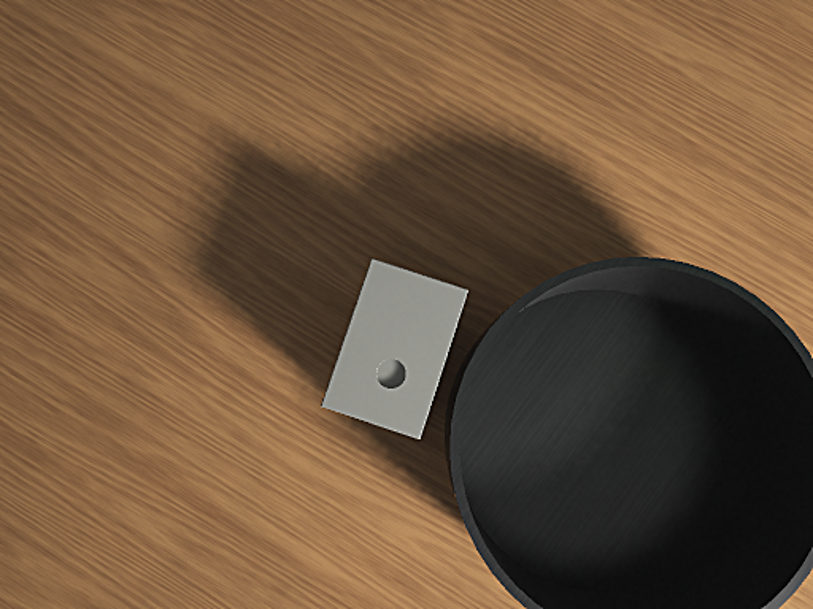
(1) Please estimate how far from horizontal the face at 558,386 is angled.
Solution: 0°
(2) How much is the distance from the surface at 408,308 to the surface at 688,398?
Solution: 17.3 centimeters
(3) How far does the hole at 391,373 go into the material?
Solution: 0.4 centimeters
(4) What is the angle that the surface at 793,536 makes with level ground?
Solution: 89°
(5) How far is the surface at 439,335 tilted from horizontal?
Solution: 0°
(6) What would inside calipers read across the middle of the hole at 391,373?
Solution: 1.4 centimeters
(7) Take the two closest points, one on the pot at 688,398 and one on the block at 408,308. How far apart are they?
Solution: 1.0 centimeters
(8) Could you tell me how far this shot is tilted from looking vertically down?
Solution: 7°
